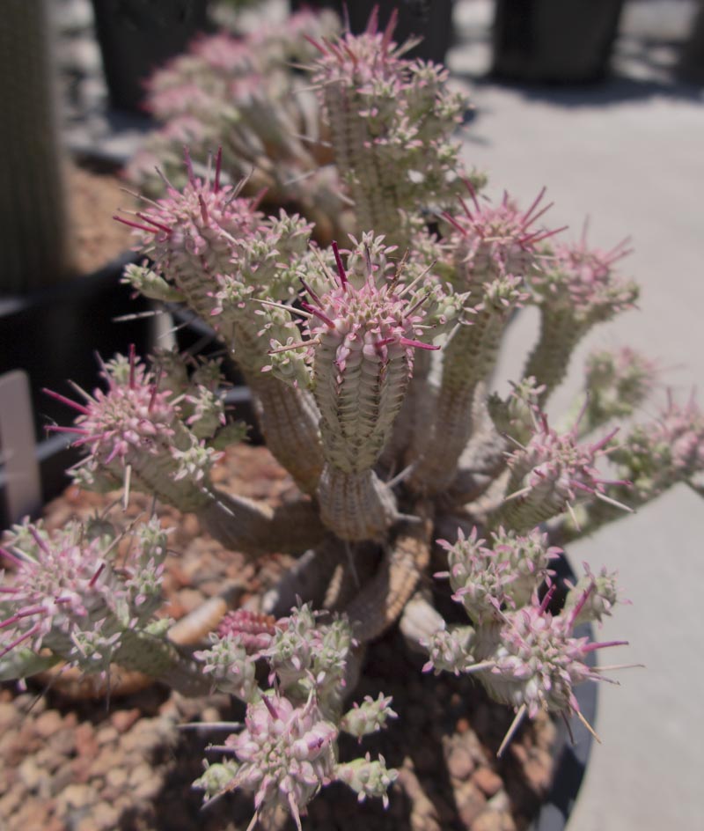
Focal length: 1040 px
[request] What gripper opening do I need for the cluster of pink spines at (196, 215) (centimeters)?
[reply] 6.5
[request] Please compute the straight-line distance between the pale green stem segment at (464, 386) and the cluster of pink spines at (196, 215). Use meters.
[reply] 0.164
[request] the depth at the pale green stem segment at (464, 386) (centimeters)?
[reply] 54.1
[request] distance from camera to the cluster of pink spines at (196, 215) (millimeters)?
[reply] 475
